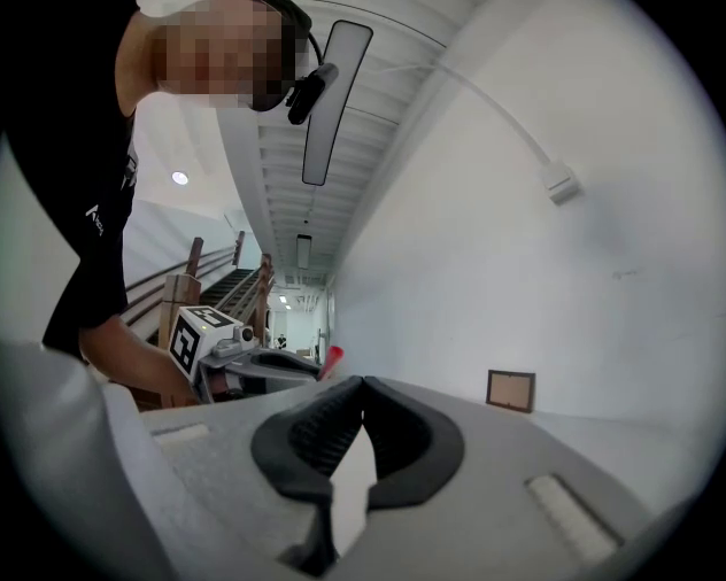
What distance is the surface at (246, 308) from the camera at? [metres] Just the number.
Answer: 2.24
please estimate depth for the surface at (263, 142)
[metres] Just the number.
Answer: 1.22
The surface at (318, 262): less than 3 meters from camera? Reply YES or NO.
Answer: NO
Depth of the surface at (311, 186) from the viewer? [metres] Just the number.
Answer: 1.87
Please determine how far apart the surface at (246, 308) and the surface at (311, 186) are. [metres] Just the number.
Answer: 1.90
